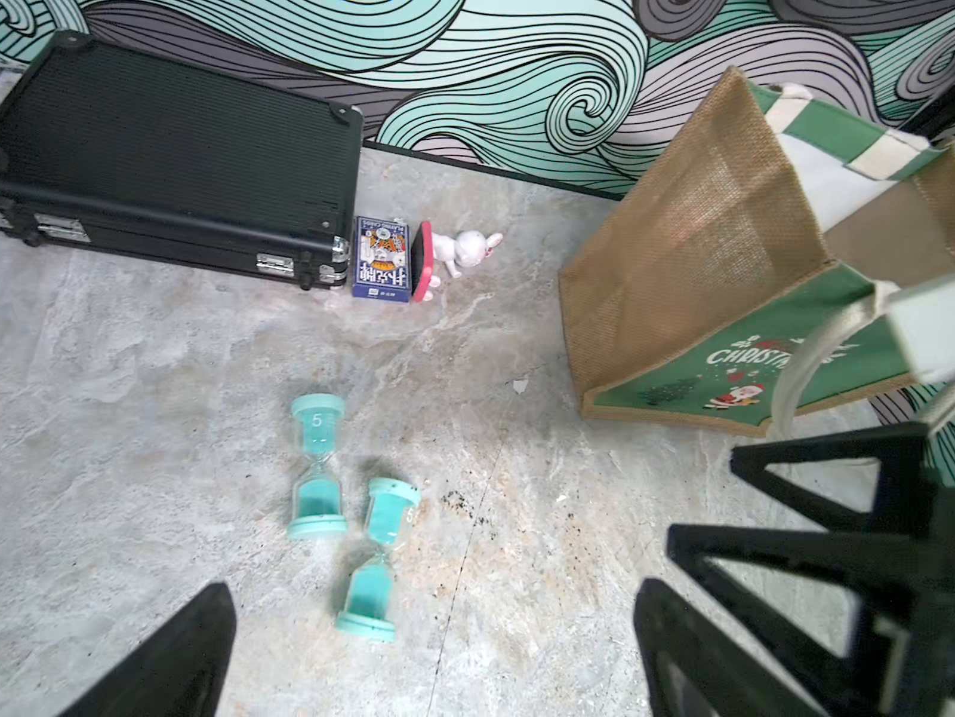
Determine whether the black case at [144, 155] is within 60 cm of the end-effector fingertips.
A: No
B: Yes
B

Q: in the end effector's frame, how should the end effector translate to align with the canvas bag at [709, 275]?
A: right 21.3 cm, then up 0.8 cm
B: left 21.3 cm, then up 0.8 cm
A

Hey, is the small figurine at [462, 252] within 20 cm of your fingertips right now?
A: Yes
B: No
B

Would a 40 cm advance of the TCP along its approach vector fall short of the canvas bag?
A: Yes
B: No
B

